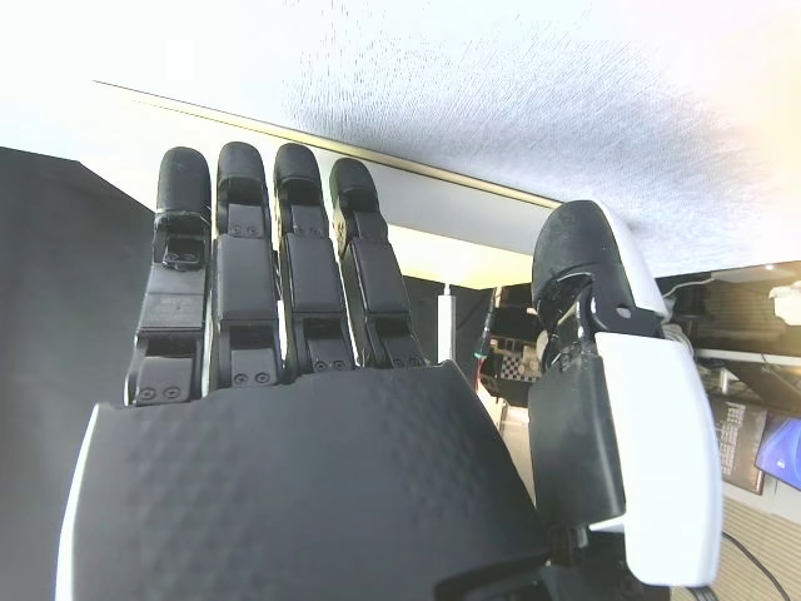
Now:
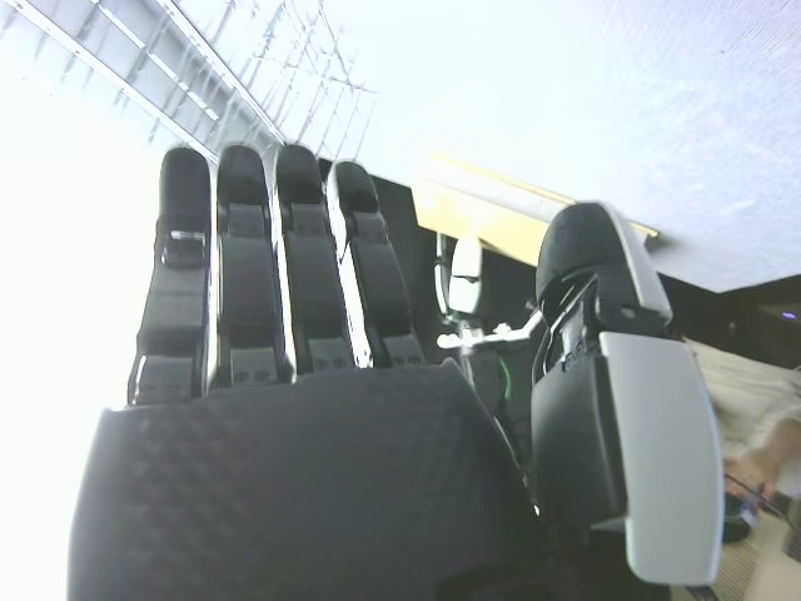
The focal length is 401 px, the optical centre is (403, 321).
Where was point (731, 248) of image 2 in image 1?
[742, 232]
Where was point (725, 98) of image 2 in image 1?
out of view
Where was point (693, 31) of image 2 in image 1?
out of view
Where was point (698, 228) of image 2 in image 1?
[708, 208]
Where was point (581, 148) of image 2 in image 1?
[523, 48]
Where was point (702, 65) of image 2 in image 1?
out of view
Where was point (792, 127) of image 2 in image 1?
out of view
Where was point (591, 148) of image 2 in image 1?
[554, 46]
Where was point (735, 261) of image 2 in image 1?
[730, 245]
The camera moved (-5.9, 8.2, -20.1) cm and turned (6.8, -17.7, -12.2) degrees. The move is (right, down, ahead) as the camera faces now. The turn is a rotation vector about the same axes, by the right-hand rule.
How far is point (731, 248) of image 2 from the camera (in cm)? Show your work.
In image 1: (742, 232)
Lens distortion: too large to triangulate
Depth by eye ≈ 33.5 cm
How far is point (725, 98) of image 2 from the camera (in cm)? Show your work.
In image 1: out of view, so can't triangulate
Depth by eye ≈ 19.3 cm
